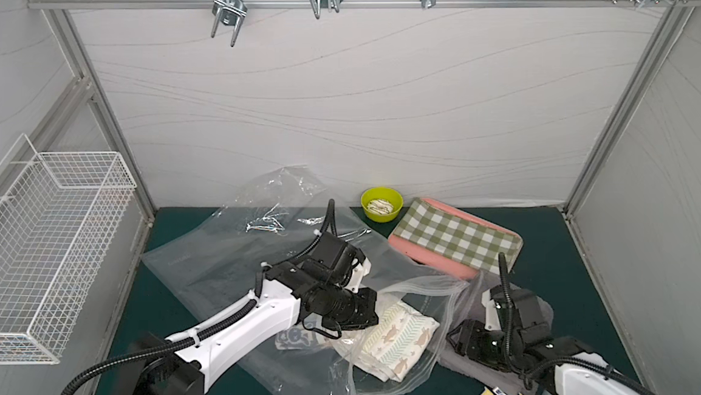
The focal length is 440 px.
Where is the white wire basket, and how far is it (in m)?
(12, 282), 0.697 m
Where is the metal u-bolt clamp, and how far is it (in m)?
(228, 8), 0.802 m
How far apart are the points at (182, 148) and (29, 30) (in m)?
0.378
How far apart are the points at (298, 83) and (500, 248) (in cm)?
64.3
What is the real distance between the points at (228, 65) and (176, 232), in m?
0.461
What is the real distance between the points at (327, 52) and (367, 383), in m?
0.695
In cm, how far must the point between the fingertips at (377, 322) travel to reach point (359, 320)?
10.6
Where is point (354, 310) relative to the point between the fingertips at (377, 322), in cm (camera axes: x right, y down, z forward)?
-4.6, -3.6, -9.3
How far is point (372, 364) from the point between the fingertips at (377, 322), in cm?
12.0
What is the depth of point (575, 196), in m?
1.229
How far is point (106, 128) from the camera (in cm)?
102.5
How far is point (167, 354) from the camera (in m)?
0.485
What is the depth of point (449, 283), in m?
0.932
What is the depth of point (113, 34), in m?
0.900
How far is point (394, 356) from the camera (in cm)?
91.3
